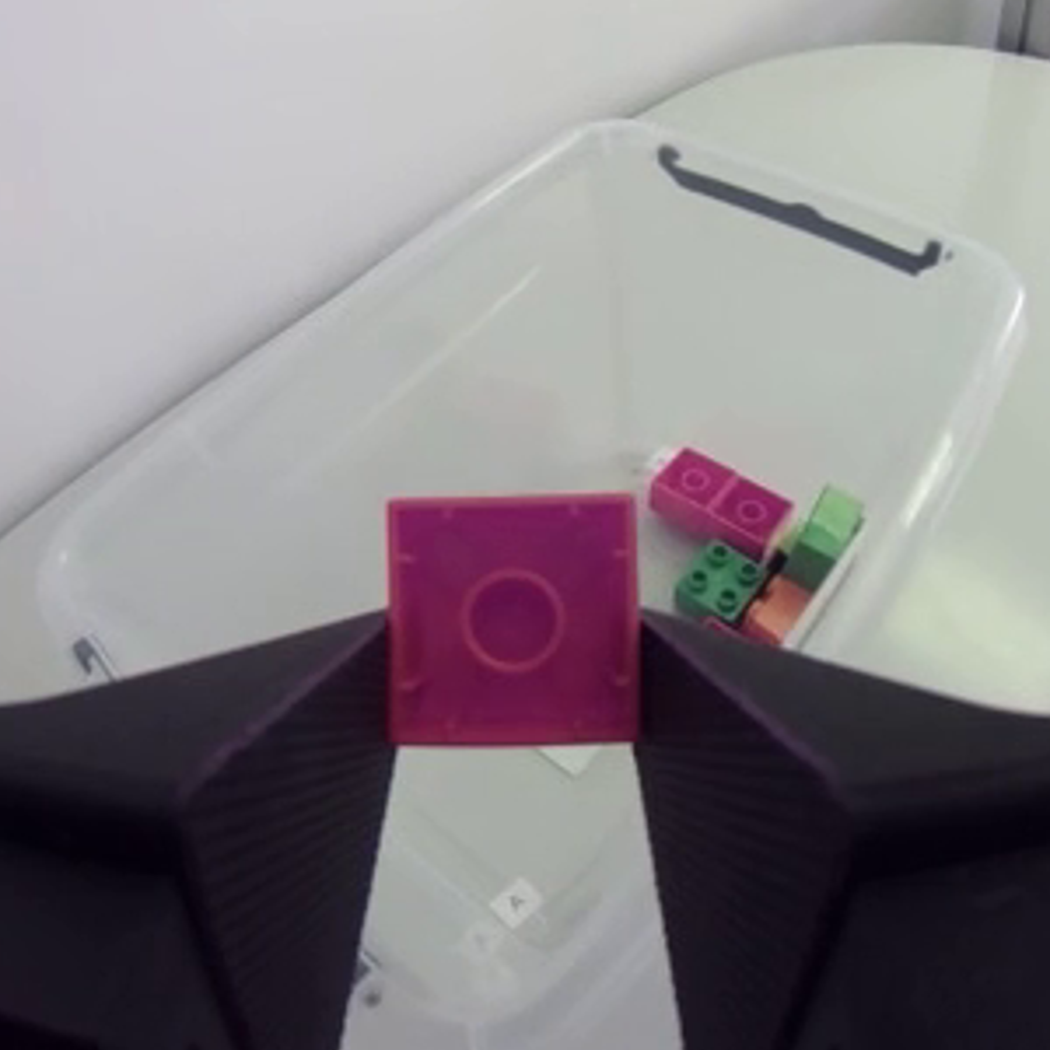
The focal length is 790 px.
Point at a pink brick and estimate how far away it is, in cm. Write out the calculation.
Location: (519, 617)
Endpoints: (386, 617), (635, 617)
Size in pixels = 635 - 386 = 249 px
Real size: about 3.3 cm
Depth = focal length * real size / size in pixels = 790 * 3.3 / 249 = 10.5 cm
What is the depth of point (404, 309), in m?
0.274
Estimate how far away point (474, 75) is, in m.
0.548
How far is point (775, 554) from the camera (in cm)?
34.0
